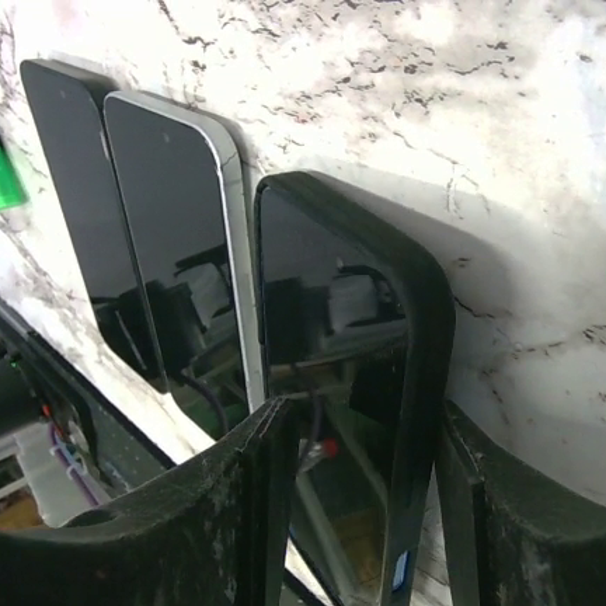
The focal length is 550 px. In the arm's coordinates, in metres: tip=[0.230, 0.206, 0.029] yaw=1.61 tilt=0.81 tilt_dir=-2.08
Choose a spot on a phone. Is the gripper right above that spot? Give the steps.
Phone: at (357, 312)
Going straight down, the gripper lands at: (363, 412)
Gap right in the image ≈ 0.001 m
Gap up in the image ≈ 0.030 m
Image right, in the arm's axes = (cos(yaw), sin(yaw)) = (cos(1.61), sin(1.61)) = (-0.039, 0.999)
Image up, in the arm's axes = (-sin(yaw), cos(yaw)) = (-0.999, -0.039)
Move = gap right × image right + gap up × image up = 0.001 × (-0.039, 0.999) + 0.030 × (-0.999, -0.039) = (-0.030, 0.000) m
New position = tip + move = (0.230, 0.206) + (-0.030, 0.000) = (0.200, 0.206) m
Distance to move = √((-0.030)² + 0.000²) = 0.030 m
Lined up (within 0.02 m)? 0.030 ≥ 0.02, so no
